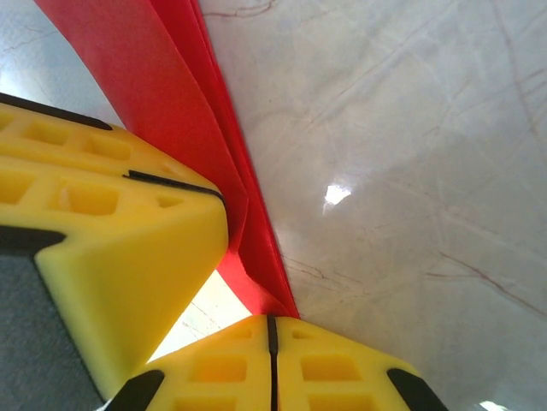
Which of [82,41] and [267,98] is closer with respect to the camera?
[267,98]

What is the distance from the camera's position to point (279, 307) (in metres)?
0.087

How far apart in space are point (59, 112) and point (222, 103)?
44 millimetres

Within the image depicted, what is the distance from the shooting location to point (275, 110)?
67 mm

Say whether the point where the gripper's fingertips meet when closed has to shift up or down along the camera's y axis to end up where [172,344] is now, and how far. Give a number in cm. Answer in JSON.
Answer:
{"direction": "down", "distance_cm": 2.3}

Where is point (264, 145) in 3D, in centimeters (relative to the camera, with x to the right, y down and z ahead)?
(-0.1, -1.3, 7.2)

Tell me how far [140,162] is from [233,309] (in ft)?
0.173

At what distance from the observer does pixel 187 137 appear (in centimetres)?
7.9

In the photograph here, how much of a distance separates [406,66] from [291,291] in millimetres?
57

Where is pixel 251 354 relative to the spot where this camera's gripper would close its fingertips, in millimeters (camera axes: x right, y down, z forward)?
(-5, -5, -24)

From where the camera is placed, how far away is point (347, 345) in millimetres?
71

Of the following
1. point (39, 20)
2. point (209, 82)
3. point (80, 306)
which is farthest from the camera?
point (39, 20)

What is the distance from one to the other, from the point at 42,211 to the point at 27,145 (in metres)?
0.025

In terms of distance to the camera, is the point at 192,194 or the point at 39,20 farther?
the point at 39,20

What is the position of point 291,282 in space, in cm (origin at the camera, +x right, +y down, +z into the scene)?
(0.5, 1.9, 8.4)

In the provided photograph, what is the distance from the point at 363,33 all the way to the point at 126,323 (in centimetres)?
6.1

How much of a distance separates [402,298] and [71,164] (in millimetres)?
72

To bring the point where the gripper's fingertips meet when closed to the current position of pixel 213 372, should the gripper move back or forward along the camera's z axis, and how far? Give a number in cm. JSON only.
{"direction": "back", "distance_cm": 2.2}

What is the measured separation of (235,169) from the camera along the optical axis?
0.246ft

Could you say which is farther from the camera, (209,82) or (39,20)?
(39,20)

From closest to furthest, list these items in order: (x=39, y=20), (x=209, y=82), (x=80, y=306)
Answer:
(x=80, y=306) → (x=209, y=82) → (x=39, y=20)

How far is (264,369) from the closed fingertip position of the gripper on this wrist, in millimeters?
30

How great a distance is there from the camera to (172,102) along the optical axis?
0.078 m

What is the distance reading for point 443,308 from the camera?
0.062 m

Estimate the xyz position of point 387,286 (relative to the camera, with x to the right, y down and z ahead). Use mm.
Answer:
(24, 16, 68)

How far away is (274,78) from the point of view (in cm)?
6.4

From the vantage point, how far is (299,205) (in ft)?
0.238
